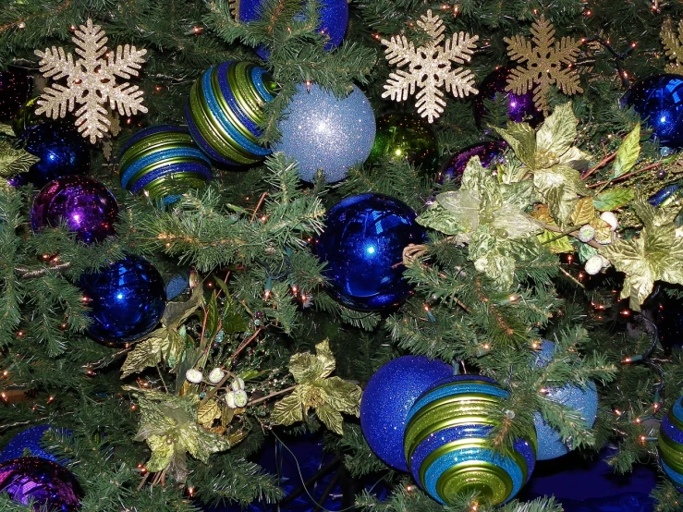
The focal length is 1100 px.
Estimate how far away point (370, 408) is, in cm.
134.1
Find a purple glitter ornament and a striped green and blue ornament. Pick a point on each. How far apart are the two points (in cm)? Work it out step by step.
Purple glitter ornament: pixel (76, 208), depth ≈ 134.5 cm
Striped green and blue ornament: pixel (163, 163), depth ≈ 139.2 cm
Offset across the image ≈ 11.5 cm
Depth offset = 139.2 − 134.5 = 4.7 cm
Distance = √(offset across the image² + depth offset²) = √(11.5² + 4.7²) = 12.4 cm
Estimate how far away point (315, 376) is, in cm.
136.2
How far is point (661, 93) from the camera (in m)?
1.391
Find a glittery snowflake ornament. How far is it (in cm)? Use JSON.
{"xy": [91, 81], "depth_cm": 131.6}
